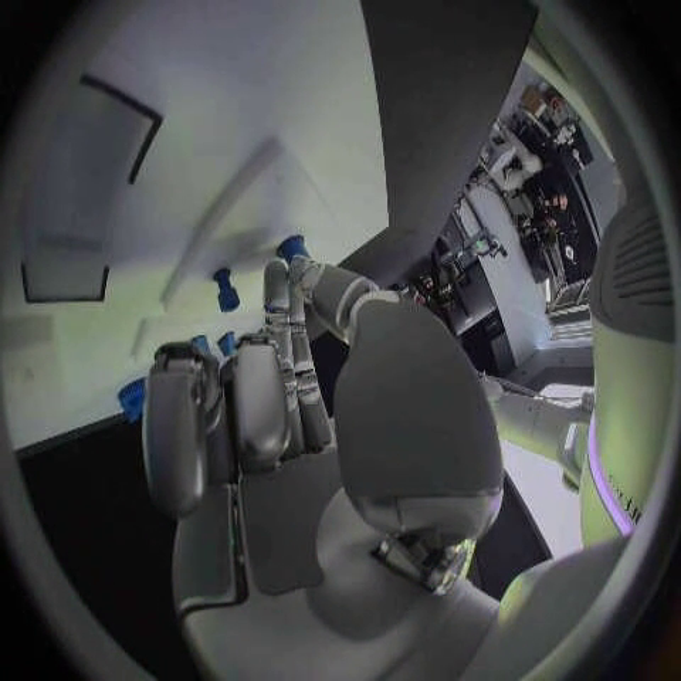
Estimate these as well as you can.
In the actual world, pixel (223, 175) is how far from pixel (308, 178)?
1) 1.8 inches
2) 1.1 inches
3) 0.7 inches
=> 1) 1.8 inches
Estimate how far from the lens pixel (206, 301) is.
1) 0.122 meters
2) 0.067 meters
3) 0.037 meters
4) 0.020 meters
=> 1) 0.122 meters
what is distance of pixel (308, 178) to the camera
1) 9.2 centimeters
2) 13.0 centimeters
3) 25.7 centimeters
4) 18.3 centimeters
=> 1) 9.2 centimeters
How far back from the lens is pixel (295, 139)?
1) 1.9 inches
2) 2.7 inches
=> 2) 2.7 inches
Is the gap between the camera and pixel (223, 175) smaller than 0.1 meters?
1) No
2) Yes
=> 2) Yes
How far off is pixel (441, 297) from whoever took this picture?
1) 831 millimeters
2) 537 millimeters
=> 2) 537 millimeters
